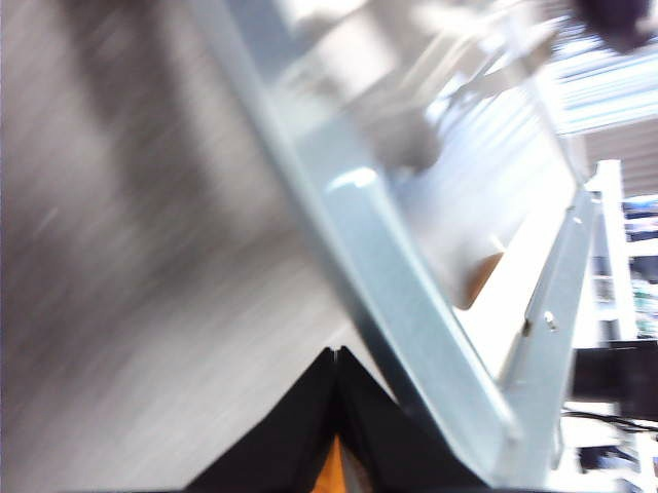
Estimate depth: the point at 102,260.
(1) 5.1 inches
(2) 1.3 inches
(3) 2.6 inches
(1)
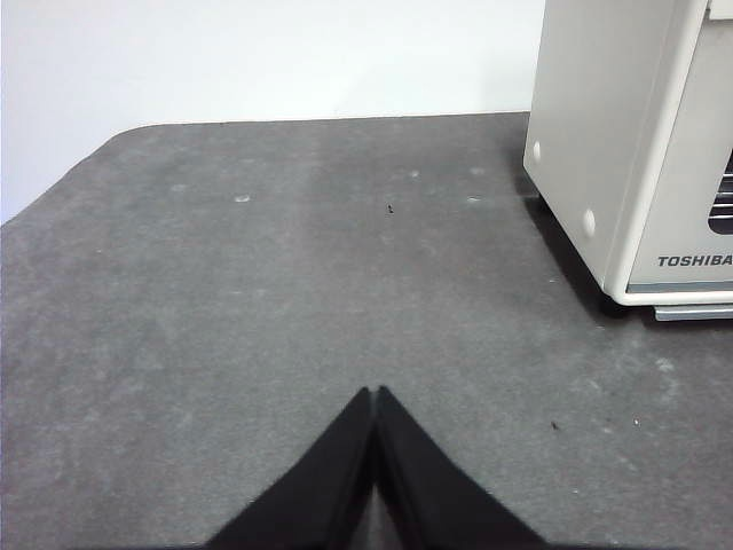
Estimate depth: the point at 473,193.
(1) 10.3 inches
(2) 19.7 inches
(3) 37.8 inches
(2)
